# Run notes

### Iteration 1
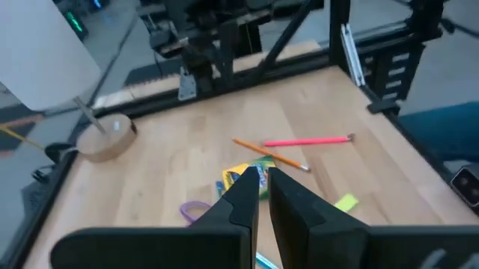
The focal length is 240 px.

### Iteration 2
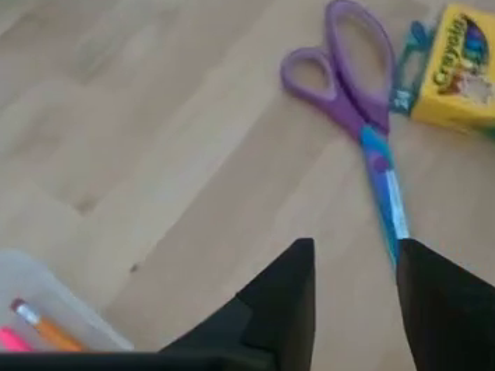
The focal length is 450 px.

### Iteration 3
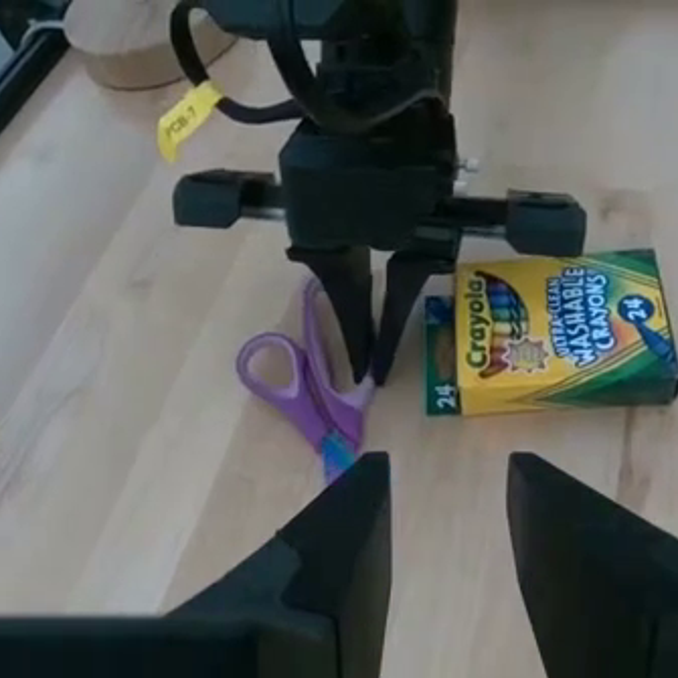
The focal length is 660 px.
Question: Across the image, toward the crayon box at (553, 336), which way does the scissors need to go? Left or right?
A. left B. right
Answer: B

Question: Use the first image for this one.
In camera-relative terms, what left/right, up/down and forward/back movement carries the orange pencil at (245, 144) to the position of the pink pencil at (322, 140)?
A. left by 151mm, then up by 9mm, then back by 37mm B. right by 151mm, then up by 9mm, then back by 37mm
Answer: B

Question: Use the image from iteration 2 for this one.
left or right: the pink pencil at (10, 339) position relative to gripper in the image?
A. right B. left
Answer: B

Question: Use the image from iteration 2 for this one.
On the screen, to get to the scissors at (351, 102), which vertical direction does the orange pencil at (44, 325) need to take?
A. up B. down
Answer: A

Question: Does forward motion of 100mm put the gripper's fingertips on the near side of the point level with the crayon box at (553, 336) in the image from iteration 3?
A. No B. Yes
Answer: B

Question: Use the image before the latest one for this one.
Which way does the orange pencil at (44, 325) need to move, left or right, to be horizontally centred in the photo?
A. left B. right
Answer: B

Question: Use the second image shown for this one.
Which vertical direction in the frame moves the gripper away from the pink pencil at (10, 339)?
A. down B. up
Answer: B

